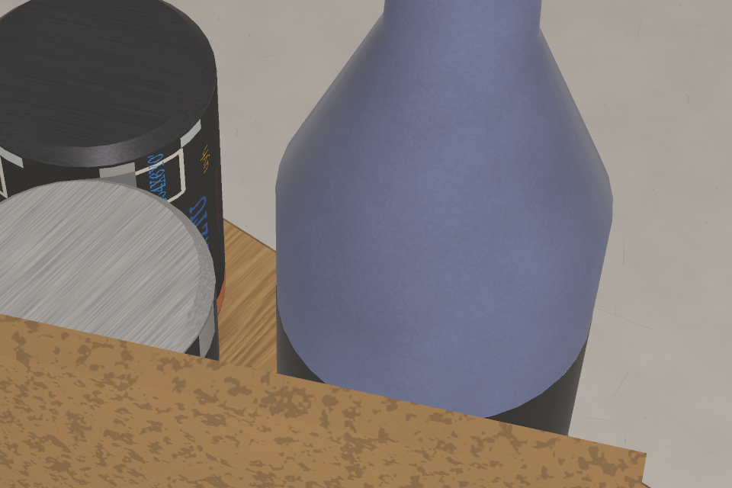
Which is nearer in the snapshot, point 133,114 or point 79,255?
point 79,255

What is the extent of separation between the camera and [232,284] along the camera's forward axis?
0.637 m

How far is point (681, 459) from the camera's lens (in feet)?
4.336

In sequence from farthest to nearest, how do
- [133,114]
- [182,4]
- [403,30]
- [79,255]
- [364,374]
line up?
[182,4]
[133,114]
[79,255]
[364,374]
[403,30]

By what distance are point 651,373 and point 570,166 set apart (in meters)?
0.994

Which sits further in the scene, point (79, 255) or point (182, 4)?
point (182, 4)

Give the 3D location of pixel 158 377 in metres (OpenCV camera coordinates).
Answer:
(-0.038, 0.025, 0.344)

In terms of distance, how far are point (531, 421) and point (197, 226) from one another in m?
0.171

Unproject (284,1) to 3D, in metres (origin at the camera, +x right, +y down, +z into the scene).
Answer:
(-0.070, -0.208, 1.602)

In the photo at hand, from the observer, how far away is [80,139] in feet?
1.734

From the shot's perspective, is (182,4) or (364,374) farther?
(182,4)

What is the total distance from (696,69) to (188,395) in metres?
1.275

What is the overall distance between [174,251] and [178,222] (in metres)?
0.010

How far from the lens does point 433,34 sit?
362 millimetres

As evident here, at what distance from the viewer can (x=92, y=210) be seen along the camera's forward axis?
1.680 feet

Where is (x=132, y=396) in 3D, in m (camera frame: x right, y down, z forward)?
(-0.043, 0.028, 0.347)

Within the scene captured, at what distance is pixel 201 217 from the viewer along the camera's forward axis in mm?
574

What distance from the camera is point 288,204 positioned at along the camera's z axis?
0.410 meters

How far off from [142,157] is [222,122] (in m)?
0.985

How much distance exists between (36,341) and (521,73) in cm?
11.0

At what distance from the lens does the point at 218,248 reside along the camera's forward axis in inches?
23.64

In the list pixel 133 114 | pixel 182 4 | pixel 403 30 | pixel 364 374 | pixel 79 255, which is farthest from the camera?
pixel 182 4

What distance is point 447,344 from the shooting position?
40.1 cm
